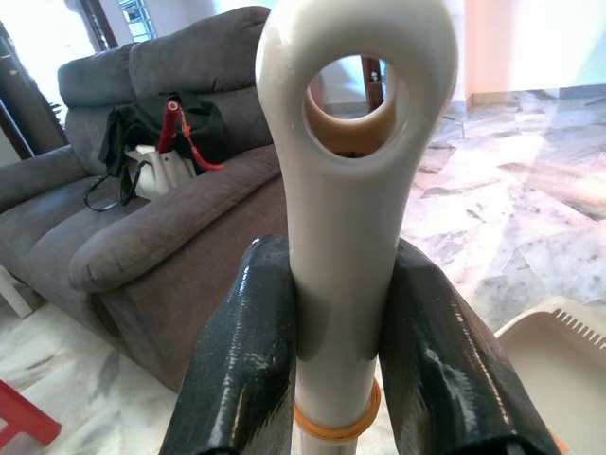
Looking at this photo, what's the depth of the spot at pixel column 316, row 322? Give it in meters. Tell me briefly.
I'd estimate 0.077m.
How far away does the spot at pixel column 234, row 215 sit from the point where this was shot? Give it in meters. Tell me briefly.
That's 1.002m.
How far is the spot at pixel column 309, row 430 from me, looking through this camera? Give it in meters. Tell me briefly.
That's 0.098m.
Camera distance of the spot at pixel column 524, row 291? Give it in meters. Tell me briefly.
Maybe 1.145m.
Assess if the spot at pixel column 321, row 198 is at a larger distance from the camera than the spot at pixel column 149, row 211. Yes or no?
No
